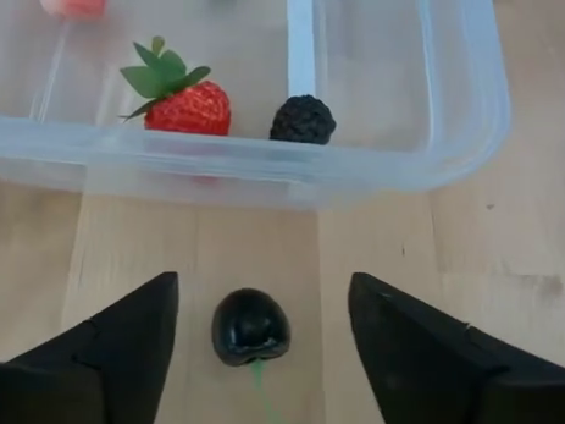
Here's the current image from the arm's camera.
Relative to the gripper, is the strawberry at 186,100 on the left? yes
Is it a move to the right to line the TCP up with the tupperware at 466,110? yes
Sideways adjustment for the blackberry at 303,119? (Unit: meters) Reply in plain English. Centering the tool tip on the blackberry at 303,119 calls for a sideways translation of 0.018 meters to the right.
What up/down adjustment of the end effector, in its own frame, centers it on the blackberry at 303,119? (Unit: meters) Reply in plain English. In gripper coordinates, the vertical correction needed to align with the blackberry at 303,119 is 0.042 meters up.
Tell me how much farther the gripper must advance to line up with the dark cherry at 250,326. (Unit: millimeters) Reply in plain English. Depth-wise, along the approach, the dark cherry at 250,326 lies in front of the fingers by 10 millimeters.
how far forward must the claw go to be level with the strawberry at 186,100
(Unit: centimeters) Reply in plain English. Along the gripper's pointing direction, the strawberry at 186,100 lies ahead of the fingertips by 4.7 centimeters.
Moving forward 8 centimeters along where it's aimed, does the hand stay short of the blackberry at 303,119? no
